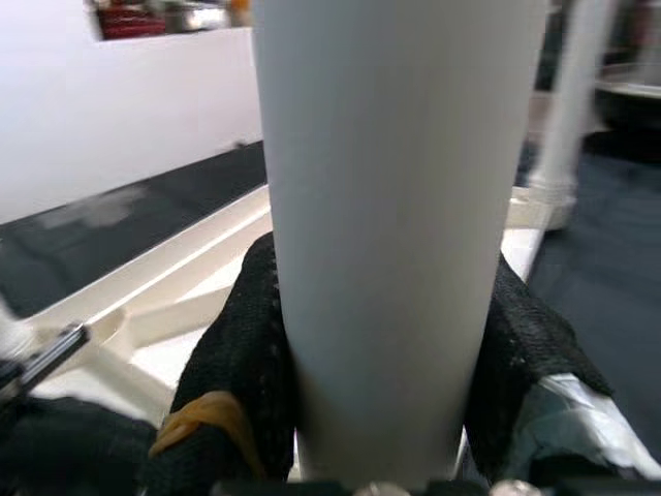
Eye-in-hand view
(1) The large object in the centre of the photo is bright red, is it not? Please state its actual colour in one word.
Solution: Grey
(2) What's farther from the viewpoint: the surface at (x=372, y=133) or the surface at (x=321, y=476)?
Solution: As for the surface at (x=372, y=133) and the surface at (x=321, y=476), the farther away is the surface at (x=321, y=476).
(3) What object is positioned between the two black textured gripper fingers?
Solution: A large, smooth cylinder is positioned between the two fingers.
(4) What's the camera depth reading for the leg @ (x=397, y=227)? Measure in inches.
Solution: The z-distance from the camera to the leg @ (x=397, y=227) is 2.1 in.
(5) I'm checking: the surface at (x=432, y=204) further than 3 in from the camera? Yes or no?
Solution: No
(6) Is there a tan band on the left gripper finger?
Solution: Yes, there is a tan band on the left gripper finger.
